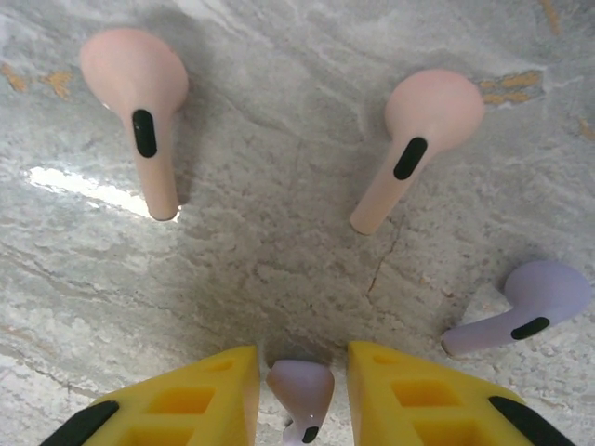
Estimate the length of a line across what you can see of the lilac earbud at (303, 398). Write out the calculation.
Real size ~ 1.3 cm
Edges: (282, 405), (333, 390)
Size in the image = sqrt((333 - 282)**2 + (405 - 390)**2) = 53 px
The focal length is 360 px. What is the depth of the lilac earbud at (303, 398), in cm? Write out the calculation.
Distance = focal length * real size / size in the image = 360 * 1.3 / 53 = 8.8 cm
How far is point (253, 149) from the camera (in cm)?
7.1
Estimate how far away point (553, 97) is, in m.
0.068
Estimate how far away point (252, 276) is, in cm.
8.2
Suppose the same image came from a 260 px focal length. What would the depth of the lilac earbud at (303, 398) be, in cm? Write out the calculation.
Distance = focal length * real size / size in the image = 260 * 1.3 / 53 = 6.4 cm
